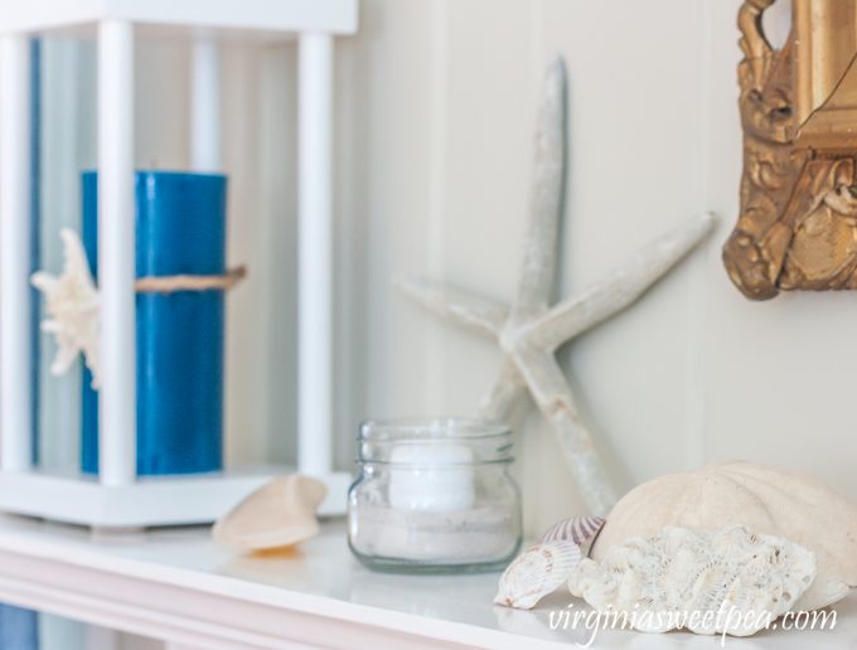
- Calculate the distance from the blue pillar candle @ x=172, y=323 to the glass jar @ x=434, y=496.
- 0.226 m.
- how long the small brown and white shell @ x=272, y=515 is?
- 0.059 m.
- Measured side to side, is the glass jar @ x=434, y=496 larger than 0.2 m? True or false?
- False.
